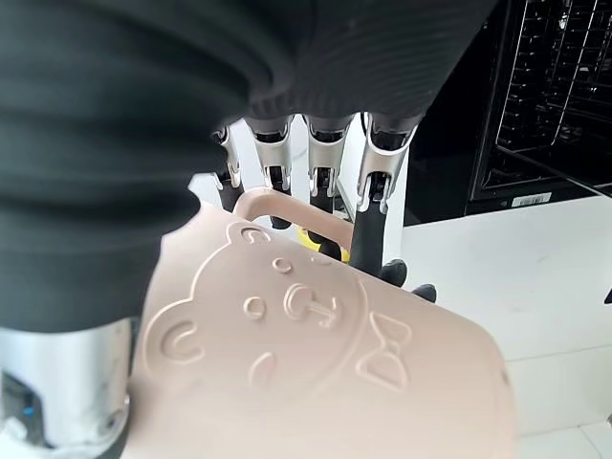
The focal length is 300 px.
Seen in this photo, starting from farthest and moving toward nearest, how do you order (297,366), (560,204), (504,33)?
1. (560,204)
2. (504,33)
3. (297,366)

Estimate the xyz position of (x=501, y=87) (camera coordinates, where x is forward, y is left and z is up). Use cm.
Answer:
(38.5, -27.3, 20.4)

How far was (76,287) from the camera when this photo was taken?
0.054 m

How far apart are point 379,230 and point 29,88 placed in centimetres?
11.9

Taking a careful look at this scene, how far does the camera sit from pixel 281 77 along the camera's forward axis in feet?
0.208

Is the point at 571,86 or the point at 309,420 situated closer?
the point at 309,420

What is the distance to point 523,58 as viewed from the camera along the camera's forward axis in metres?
0.371

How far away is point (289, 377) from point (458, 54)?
91 mm

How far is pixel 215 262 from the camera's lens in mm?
99

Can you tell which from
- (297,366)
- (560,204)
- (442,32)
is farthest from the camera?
(560,204)

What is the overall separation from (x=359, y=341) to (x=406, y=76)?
7.4cm

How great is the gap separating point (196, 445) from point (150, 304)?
0.038 m

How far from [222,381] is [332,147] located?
11.2 cm

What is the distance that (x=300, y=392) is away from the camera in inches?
3.22

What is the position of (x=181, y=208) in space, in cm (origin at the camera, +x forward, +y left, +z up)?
(5.9, 2.2, 0.7)

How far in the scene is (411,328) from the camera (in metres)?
0.102

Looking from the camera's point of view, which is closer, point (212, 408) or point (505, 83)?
point (212, 408)

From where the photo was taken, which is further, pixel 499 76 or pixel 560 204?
pixel 560 204

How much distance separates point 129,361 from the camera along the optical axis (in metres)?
0.067

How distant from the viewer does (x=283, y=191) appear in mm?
156

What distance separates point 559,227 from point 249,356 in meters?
0.642

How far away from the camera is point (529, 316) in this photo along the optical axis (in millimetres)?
651

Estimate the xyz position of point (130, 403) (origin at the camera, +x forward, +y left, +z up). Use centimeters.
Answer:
(7.2, 3.8, -3.8)
